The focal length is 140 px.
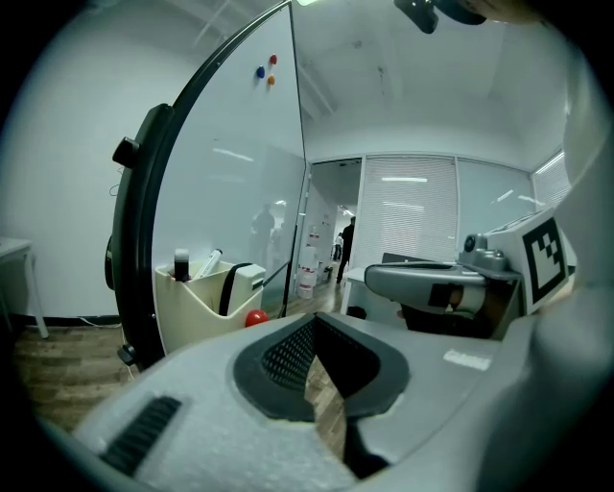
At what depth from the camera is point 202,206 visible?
180 millimetres

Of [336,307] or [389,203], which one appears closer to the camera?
[389,203]

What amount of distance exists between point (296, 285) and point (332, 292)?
0.85 meters

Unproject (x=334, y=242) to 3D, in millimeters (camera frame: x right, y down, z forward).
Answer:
(659, -29, 3853)

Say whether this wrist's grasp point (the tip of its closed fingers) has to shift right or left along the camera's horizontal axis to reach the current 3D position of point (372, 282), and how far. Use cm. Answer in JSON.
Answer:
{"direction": "right", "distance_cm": 4.2}

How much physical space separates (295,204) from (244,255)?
82.8cm

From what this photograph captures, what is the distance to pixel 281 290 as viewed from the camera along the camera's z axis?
225.9 cm

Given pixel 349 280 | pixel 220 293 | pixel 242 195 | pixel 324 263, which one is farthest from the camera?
pixel 324 263

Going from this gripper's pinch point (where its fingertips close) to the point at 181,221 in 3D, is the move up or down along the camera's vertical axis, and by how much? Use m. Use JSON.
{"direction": "up", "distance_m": 0.081}

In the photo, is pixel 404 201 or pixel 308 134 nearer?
pixel 404 201

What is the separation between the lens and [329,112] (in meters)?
2.27

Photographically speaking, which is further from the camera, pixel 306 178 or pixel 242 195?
pixel 306 178

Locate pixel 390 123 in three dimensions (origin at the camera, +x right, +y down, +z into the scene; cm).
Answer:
(127.4, -189.3, 170.2)

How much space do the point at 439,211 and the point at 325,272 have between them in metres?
2.80

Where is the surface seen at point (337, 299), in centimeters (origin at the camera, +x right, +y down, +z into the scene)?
(51.4, 104.7, 259.1)

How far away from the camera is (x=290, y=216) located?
0.95 m

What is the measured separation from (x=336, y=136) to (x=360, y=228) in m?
1.72

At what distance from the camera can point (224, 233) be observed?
0.25 meters

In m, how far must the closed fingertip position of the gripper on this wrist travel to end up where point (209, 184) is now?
0.23

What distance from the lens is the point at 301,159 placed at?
0.99 meters

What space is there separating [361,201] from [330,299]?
1773 mm

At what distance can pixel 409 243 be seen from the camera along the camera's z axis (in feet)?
5.17

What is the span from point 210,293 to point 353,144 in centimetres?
264.1

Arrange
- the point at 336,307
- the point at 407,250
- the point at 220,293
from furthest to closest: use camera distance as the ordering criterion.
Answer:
the point at 336,307, the point at 407,250, the point at 220,293

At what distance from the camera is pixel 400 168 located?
1647mm

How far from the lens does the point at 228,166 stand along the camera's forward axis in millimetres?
218

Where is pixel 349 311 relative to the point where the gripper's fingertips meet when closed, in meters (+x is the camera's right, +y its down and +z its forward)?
(0.478, 0.781, 1.528)
